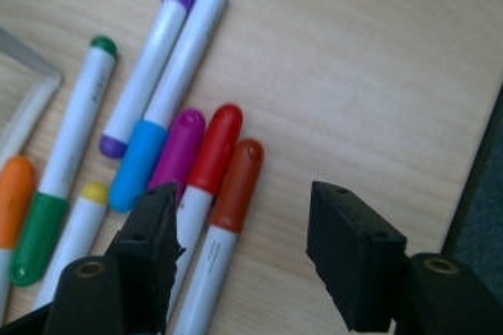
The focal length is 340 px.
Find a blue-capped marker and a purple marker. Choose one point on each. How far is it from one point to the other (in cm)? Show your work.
Blue-capped marker: at (140, 162), depth ~ 16.6 cm
Purple marker: at (177, 151), depth ~ 16.6 cm
Offset in the image plane ~ 1.9 cm
Depth offset = 16.6 - 16.6 = 0.0 cm
Distance = sqrt(offset in the image plane**2 + depth offset**2) = sqrt(1.9**2 + 0.0**2) = 1.9 cm
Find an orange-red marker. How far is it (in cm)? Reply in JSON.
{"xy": [236, 188], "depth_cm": 16.4}
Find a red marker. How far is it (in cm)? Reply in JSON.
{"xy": [216, 165], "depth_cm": 16.5}
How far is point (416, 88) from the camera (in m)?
0.180
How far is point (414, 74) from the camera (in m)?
0.181
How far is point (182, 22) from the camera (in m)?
0.179
